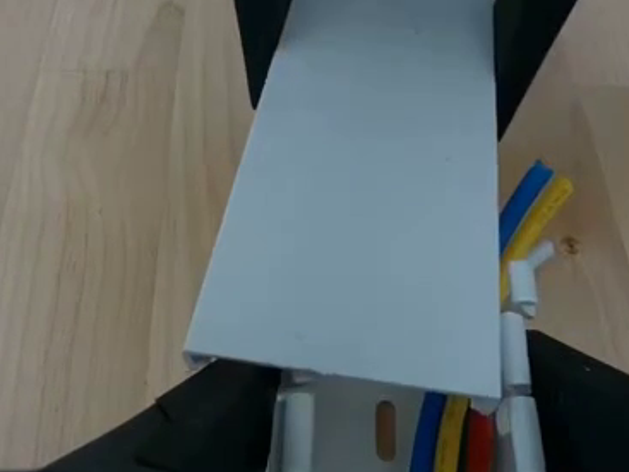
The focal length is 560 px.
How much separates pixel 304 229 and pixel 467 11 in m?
0.068

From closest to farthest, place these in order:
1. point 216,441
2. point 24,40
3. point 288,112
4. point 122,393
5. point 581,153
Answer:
point 216,441
point 288,112
point 122,393
point 581,153
point 24,40

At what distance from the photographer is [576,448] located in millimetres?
80

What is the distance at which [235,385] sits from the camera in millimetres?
80

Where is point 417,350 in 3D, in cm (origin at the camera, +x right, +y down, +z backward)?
(1.5, 1.7, -7.9)

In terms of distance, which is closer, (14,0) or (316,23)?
(316,23)

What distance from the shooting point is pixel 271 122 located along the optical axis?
105 mm

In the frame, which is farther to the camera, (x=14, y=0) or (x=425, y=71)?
(x=14, y=0)

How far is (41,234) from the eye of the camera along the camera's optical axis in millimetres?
149

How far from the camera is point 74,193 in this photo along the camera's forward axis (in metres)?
0.155

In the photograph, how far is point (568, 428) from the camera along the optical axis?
0.082 meters

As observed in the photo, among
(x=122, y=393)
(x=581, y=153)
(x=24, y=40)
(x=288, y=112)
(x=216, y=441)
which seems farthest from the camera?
(x=24, y=40)

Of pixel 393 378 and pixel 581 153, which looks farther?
pixel 581 153

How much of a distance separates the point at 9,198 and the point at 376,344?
0.393 ft

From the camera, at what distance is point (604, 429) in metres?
0.073

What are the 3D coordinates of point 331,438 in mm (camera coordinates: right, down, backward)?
(4, 41, -110)

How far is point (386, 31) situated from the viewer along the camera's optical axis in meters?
0.118

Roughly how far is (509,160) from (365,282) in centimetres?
9.4

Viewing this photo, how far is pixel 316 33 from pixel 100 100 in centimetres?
8.2

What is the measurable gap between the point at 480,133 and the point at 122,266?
0.094m

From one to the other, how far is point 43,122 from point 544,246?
14.5 cm

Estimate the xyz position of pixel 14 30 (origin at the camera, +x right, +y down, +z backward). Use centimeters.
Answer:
(-9.4, -6.5, -18.3)

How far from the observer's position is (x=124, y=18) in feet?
0.608
